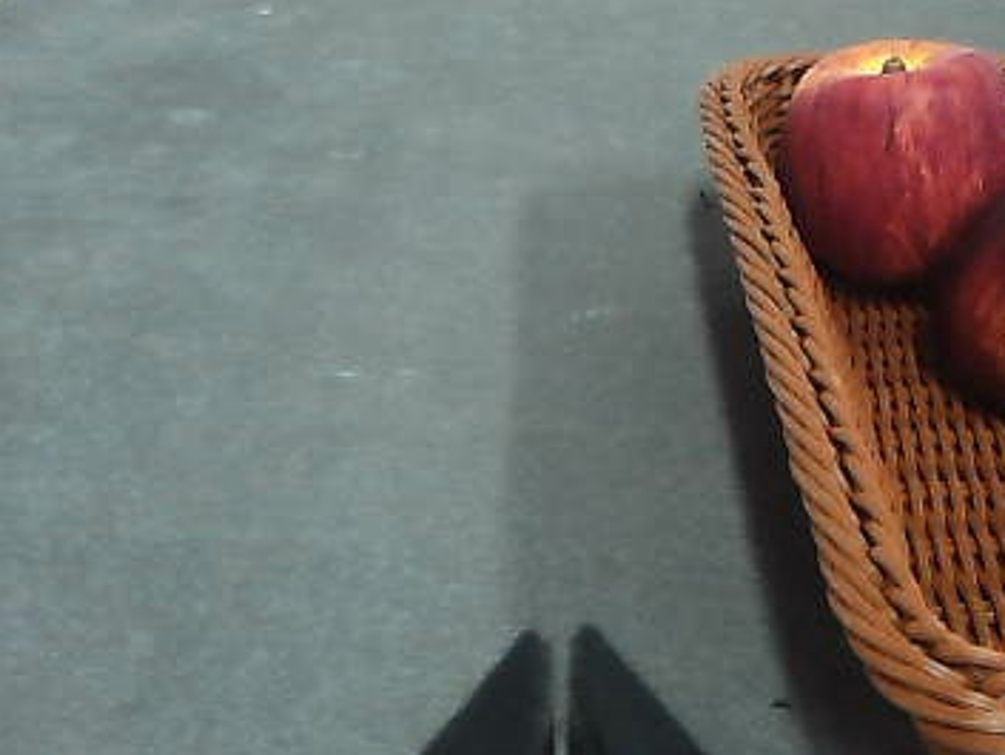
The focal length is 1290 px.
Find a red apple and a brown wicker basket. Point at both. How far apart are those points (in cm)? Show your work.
Red apple: at (903, 135), depth ≈ 35.7 cm
Brown wicker basket: at (992, 554), depth ≈ 29.6 cm
Offset across the image ≈ 10.6 cm
Depth offset = 35.7 − 29.6 = 6.1 cm
Straight-line distance = √(offset across the image² + depth offset²) = √(10.6² + 6.1²) = 12.2 cm
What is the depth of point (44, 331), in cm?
38.2
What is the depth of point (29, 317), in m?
0.389
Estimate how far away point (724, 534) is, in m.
0.313
